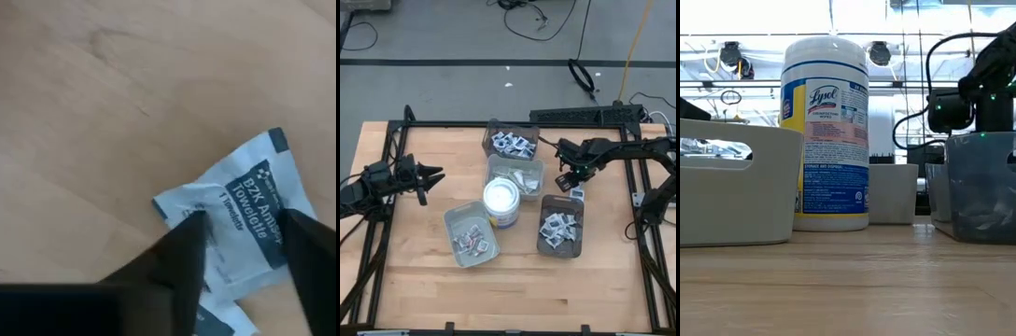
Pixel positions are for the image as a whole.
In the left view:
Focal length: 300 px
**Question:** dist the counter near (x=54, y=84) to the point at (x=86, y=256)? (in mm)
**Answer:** Somewhere around 61 mm.

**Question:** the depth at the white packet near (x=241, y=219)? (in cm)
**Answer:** I'd estimate 9.7 cm.

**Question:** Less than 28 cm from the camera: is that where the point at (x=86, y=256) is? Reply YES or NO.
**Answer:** YES

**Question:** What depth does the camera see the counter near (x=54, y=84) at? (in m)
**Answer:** 0.102 m.

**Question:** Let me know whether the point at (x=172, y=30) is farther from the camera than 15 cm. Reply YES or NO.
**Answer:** NO

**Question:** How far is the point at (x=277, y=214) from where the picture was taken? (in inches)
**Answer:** Maybe 3.8 in.

